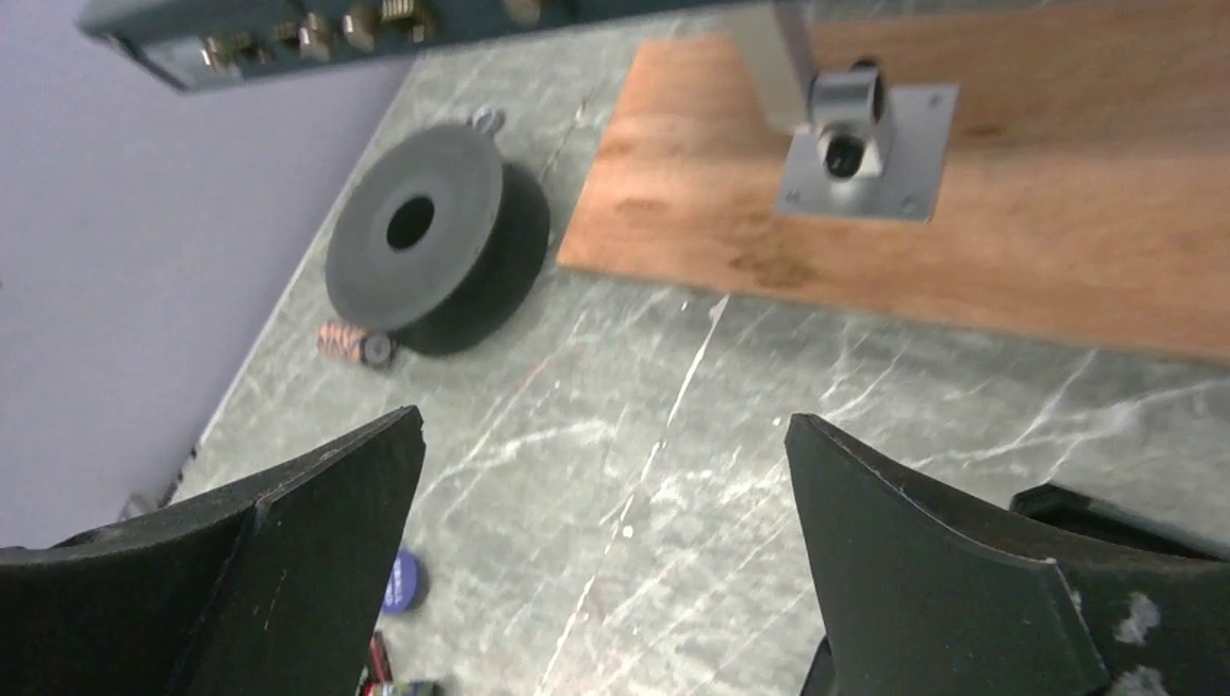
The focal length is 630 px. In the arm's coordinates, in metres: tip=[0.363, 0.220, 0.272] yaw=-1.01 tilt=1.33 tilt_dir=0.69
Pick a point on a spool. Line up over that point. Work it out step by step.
Spool: at (437, 245)
Going straight down, the gripper lands at: (829, 543)
Gap right in the picture ≈ -0.265 m
Gap up in the picture ≈ 0.238 m
Picture right, in the arm's axes = (cos(yaw), sin(yaw)) = (cos(-1.01), sin(-1.01)) = (0.532, -0.847)
Picture up, in the arm's axes = (-sin(yaw), cos(yaw)) = (0.847, 0.532)
Move = gap right * picture right + gap up * picture up = -0.265 * (0.532, -0.847) + 0.238 * (0.847, 0.532) = (0.061, 0.351) m
Target = tip + move = (0.363, 0.220) + (0.061, 0.351) = (0.424, 0.571) m
Distance to move = sqrt(0.061^2 + 0.351^2) = 0.356 m
Lined up before the move (within 0.02 m)? 0.356 >= 0.02, so no
